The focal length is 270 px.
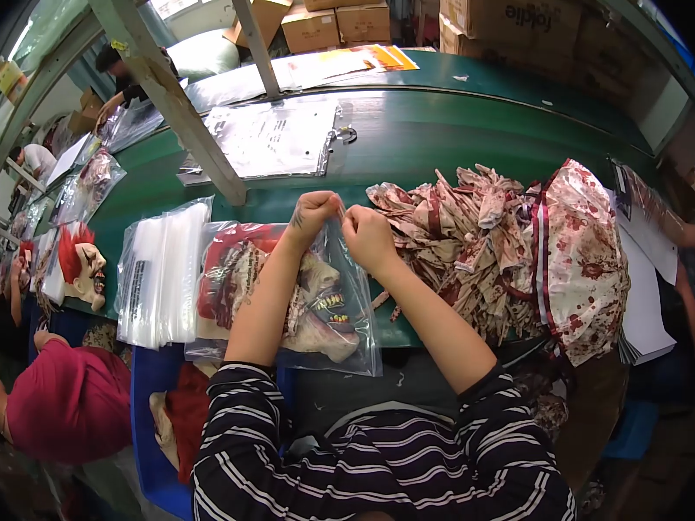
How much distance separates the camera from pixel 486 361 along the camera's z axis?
32.0 centimetres

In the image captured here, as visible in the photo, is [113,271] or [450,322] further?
[113,271]

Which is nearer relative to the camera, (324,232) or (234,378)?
(234,378)

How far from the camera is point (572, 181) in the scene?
0.40m

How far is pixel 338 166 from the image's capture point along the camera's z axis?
2.006 feet

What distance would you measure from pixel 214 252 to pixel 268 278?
126mm

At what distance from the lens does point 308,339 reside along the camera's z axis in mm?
439

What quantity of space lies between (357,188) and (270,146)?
0.28 m

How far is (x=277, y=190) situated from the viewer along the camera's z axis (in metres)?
0.60

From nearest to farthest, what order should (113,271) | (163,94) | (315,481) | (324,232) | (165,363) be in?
1. (315,481)
2. (163,94)
3. (324,232)
4. (113,271)
5. (165,363)

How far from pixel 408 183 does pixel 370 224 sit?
0.808 feet

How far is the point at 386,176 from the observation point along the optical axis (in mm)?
593

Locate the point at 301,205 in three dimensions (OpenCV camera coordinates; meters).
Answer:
(-0.079, -0.095, 0.448)

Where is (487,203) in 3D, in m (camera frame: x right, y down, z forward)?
(0.218, -0.089, 0.368)

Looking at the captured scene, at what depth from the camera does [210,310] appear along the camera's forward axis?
43.3 cm

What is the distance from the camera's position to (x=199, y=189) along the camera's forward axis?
2.087ft

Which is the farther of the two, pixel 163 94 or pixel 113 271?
pixel 113 271

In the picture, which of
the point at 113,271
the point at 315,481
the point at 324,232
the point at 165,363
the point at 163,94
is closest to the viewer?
the point at 315,481

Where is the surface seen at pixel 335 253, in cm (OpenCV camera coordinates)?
(-2.1, -1.3, 46.3)

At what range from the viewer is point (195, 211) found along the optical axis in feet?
1.84

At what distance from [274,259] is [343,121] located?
45.9cm

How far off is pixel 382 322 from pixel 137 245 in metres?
0.64

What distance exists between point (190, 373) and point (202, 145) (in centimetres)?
68.6
